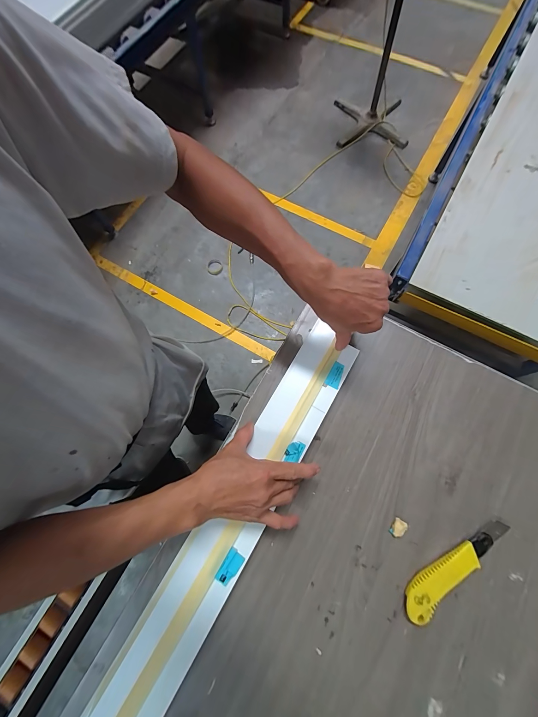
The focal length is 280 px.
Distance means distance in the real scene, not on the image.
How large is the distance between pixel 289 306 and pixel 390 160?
3.843ft

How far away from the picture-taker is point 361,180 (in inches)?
68.29

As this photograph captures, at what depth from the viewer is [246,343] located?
1439 mm

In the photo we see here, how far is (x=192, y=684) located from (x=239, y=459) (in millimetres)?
286

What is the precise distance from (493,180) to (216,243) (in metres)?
1.24

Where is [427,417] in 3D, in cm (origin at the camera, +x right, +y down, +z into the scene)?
(24.7, 9.1, 43.4)

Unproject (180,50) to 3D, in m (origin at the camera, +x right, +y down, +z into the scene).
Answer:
(-0.589, -2.038, 1.852)

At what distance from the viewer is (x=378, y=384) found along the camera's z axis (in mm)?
445

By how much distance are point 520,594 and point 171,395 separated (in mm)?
561

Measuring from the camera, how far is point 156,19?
1353 mm

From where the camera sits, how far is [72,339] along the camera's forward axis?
23.7 cm

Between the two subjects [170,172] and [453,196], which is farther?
[453,196]

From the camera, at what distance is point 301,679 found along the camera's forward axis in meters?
0.34

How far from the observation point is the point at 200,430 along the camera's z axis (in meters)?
1.24

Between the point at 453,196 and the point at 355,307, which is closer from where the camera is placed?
the point at 355,307

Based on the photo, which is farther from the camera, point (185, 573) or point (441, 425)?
point (441, 425)

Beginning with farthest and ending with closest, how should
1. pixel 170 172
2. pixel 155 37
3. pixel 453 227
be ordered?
1. pixel 155 37
2. pixel 453 227
3. pixel 170 172

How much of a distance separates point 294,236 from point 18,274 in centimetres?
26.0

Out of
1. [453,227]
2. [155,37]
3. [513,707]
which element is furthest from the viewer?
[155,37]

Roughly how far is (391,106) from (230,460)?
252.9cm

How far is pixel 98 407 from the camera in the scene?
10.99 inches

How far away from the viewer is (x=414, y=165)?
5.652 feet

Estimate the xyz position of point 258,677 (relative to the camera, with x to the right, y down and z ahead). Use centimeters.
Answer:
(-1.3, 39.4, 34.6)
